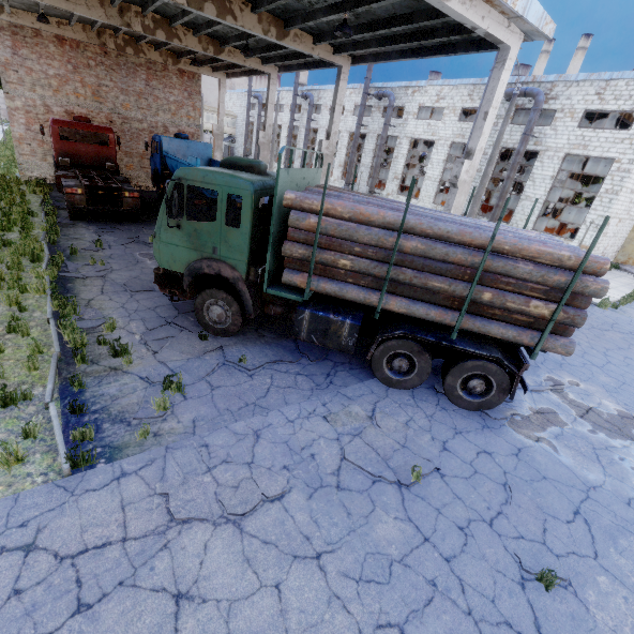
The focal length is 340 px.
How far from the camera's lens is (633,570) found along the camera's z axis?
4828 millimetres

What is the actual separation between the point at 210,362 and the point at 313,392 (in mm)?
2266

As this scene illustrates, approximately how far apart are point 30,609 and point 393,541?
403 cm

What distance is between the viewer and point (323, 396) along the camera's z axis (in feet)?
22.9

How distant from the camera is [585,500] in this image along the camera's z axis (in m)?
5.79

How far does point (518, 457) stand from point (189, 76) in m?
27.2

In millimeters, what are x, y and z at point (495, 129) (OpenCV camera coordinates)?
(13614, -14389, 26851)

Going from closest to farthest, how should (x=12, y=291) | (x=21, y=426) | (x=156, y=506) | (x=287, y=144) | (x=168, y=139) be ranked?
1. (x=156, y=506)
2. (x=21, y=426)
3. (x=12, y=291)
4. (x=168, y=139)
5. (x=287, y=144)

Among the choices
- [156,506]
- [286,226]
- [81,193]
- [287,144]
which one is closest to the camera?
[156,506]

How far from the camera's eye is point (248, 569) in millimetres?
3923

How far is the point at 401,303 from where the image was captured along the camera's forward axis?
666 centimetres

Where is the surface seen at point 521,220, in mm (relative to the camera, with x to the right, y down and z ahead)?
(15224, -7236, 26217)

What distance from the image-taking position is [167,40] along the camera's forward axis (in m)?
15.0

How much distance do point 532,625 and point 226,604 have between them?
349cm

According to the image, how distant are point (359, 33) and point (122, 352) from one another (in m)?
11.9

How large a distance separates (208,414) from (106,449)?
1574mm

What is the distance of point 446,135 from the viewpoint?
98.6ft

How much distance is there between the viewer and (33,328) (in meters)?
7.28

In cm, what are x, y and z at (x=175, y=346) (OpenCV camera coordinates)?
(-320, 67, 759)

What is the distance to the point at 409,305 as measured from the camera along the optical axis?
6.64 meters

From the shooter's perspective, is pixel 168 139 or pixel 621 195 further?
pixel 621 195
